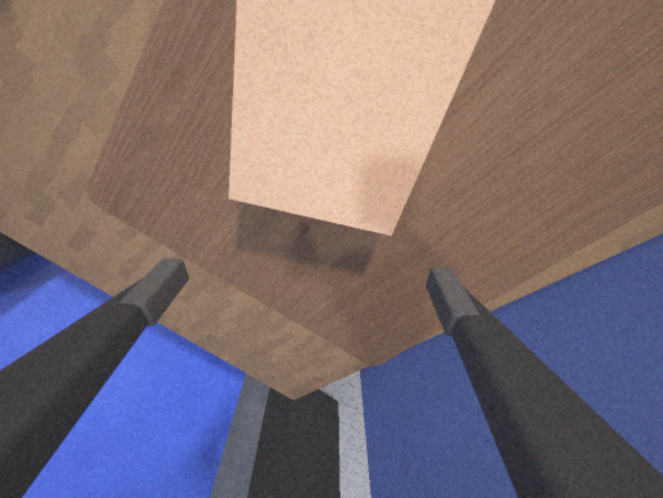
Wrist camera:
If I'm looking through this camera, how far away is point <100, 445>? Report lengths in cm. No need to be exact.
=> 37 cm.
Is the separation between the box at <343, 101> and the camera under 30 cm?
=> Yes.
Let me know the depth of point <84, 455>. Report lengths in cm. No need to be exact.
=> 35 cm.
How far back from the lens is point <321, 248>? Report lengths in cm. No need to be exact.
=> 27 cm.
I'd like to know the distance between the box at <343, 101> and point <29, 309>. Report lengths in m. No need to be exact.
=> 0.53 m.
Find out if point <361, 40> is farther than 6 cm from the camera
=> Yes.
